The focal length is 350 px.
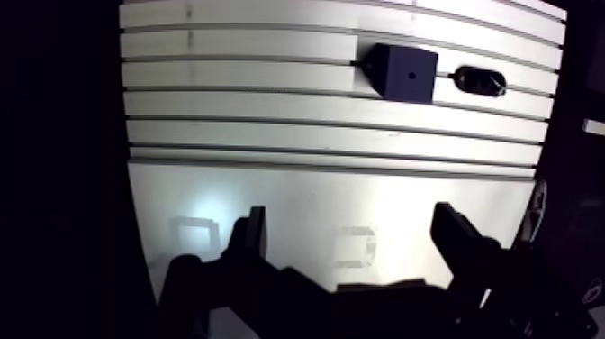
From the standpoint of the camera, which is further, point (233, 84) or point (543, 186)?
point (543, 186)

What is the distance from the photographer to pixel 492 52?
498 millimetres

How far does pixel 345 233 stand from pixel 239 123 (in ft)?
0.90

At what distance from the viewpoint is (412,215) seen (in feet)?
2.01

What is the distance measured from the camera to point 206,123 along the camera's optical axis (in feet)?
1.81

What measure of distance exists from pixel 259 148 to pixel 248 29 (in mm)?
195

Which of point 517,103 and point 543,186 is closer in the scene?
point 517,103

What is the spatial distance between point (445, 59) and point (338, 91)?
18.8cm

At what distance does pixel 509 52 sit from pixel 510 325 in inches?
22.60

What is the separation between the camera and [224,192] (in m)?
0.59

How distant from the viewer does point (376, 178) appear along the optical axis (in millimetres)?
580

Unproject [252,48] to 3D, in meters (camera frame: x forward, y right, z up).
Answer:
(0.499, -0.056, 0.189)

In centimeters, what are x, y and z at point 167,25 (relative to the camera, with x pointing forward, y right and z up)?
(48.5, -19.1, 23.2)

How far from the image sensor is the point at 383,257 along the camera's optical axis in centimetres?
65.3

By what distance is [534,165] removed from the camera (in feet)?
1.92

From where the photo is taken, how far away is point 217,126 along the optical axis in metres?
0.55

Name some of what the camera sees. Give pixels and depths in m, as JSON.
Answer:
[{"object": "cube", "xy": [402, 71], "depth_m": 0.446}]

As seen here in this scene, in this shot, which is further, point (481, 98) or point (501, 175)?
point (501, 175)
